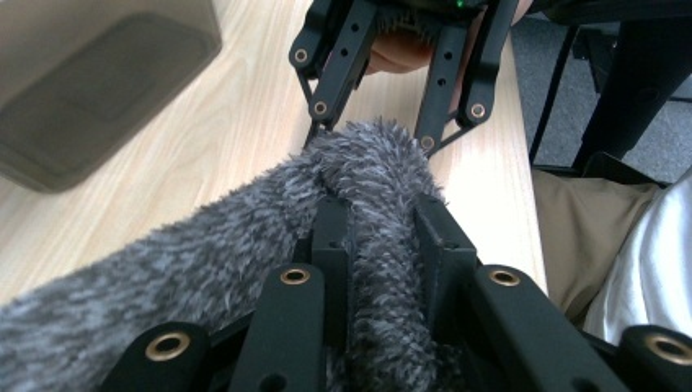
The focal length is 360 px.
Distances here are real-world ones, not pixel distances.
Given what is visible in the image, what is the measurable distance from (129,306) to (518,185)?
0.236m

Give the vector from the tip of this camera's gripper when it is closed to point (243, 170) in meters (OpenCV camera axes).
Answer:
(-0.083, -0.026, 0.142)

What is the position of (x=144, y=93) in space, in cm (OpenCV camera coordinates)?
(-15.4, -7.8, 26.8)

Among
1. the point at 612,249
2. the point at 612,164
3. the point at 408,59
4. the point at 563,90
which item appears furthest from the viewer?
the point at 563,90

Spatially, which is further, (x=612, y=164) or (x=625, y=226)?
(x=612, y=164)

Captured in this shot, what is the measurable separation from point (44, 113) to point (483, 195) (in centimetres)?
28.0

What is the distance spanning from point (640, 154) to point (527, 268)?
1.127 m

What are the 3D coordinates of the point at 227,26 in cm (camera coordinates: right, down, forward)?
(-11.3, -16.2, 33.7)

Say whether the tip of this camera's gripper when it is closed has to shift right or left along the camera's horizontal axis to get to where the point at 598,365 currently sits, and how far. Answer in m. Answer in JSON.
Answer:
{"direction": "right", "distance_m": 0.025}

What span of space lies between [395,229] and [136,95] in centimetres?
25.4

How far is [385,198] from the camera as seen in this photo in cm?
9.4

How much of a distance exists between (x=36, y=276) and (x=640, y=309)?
0.418 m

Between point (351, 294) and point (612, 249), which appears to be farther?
point (612, 249)

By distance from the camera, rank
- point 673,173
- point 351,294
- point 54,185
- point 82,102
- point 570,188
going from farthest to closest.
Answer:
point 673,173 > point 570,188 > point 54,185 > point 82,102 > point 351,294

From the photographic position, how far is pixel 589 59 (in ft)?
4.043

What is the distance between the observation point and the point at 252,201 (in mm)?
92

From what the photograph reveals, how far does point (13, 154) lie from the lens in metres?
0.211

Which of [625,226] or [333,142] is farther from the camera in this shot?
[625,226]

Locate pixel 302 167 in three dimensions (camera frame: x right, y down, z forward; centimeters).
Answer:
(-1.2, -0.8, 9.9)

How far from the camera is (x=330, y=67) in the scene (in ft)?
0.470

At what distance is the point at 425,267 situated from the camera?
8.3 centimetres

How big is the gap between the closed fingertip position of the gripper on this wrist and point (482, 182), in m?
0.157

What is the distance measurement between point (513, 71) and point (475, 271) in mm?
282

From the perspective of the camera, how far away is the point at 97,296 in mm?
79

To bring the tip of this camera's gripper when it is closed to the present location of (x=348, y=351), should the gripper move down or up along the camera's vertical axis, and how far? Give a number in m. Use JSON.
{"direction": "down", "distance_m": 0.028}

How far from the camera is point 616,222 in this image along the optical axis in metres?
0.319

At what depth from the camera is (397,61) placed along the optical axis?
17.5 centimetres
